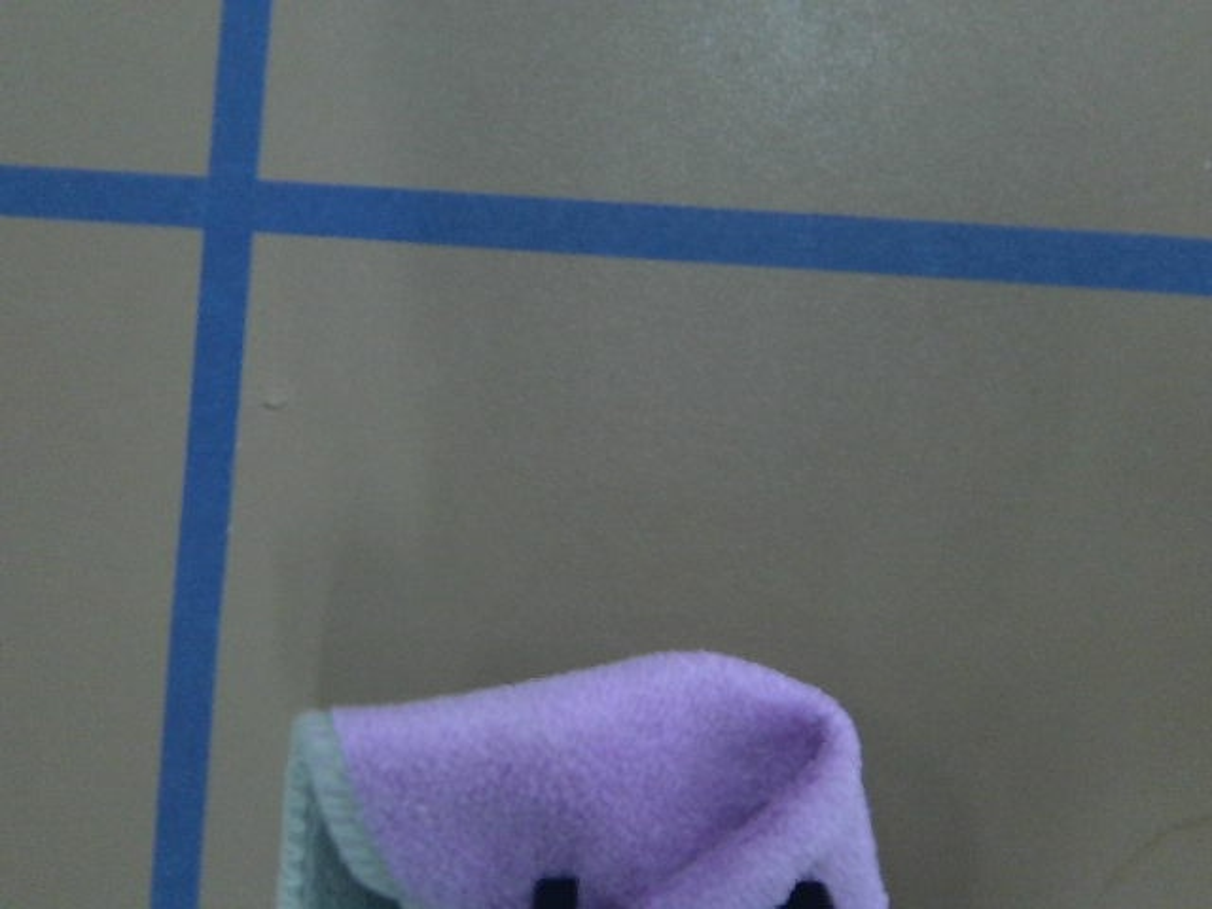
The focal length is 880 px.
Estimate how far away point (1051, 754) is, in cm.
15.8
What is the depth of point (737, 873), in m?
0.139
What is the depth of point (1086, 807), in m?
0.158
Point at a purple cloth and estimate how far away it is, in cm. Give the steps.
Position in the image: (675, 781)
Edge pixels: (351, 781), (860, 781)
Apparent size = 860 - 351 = 509 px
Actual size ≈ 8.6 cm
Depth = focal length · actual size / apparent size = 880 · 8.6 / 509 = 14.9 cm
